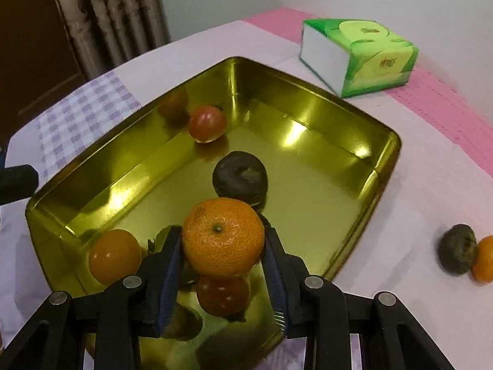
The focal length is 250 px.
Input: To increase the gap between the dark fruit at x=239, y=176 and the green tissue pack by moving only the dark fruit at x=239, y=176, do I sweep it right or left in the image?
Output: Left.
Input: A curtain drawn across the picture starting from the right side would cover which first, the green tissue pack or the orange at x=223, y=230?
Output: The green tissue pack.
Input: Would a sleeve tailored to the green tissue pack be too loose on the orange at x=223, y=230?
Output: Yes.
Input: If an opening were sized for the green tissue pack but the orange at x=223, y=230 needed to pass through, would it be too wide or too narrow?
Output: Too wide.
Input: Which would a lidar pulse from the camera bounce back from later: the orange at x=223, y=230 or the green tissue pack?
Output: The green tissue pack.
